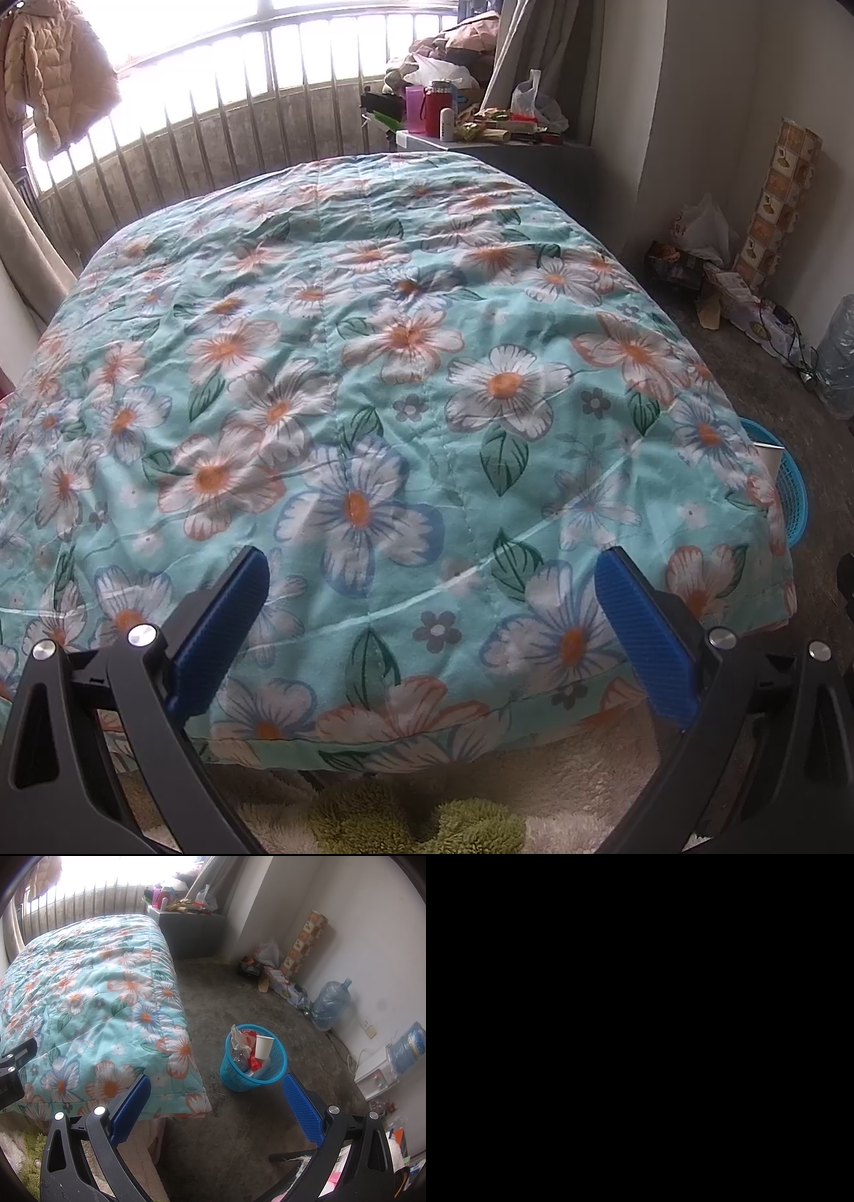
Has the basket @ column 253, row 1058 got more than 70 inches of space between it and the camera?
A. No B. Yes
A
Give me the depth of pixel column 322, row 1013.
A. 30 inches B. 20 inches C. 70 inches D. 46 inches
D
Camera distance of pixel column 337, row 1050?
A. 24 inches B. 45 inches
B
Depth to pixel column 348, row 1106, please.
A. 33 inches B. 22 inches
A
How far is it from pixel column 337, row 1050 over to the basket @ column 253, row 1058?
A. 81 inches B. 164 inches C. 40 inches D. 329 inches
C
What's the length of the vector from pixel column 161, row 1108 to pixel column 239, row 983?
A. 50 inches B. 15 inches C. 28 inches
A
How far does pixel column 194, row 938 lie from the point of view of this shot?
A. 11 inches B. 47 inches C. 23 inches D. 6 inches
B
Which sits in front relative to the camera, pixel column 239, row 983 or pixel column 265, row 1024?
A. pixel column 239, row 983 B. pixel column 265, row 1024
B
